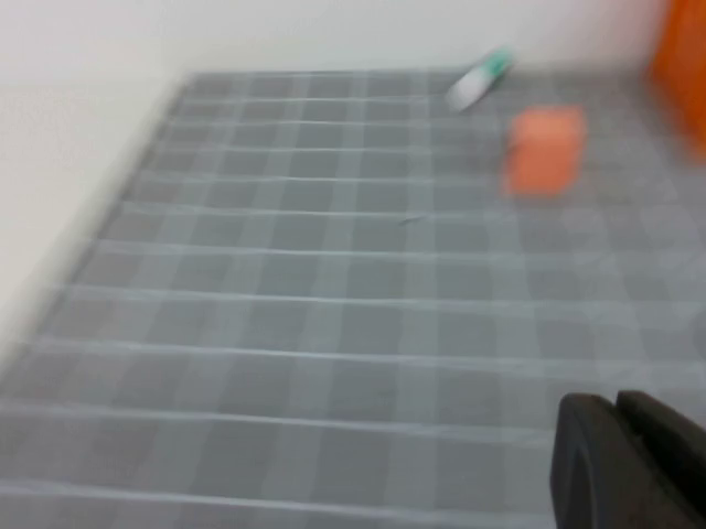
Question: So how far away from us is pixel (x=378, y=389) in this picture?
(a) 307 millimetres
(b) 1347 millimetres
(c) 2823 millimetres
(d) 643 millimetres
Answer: a

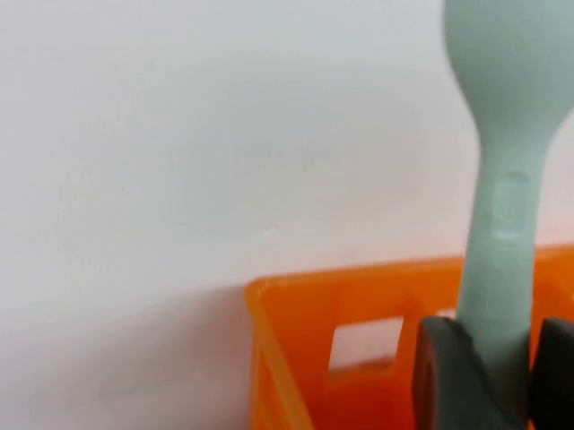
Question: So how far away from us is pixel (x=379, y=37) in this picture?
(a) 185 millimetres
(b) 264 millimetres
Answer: b

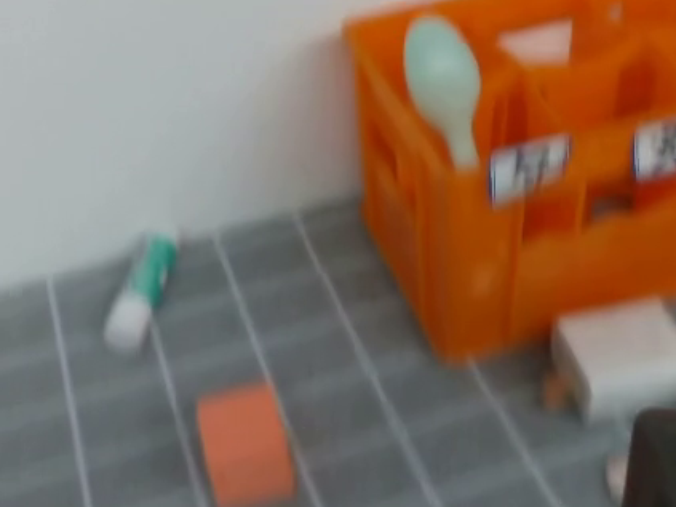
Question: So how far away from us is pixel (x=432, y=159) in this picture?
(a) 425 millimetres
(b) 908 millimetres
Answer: a

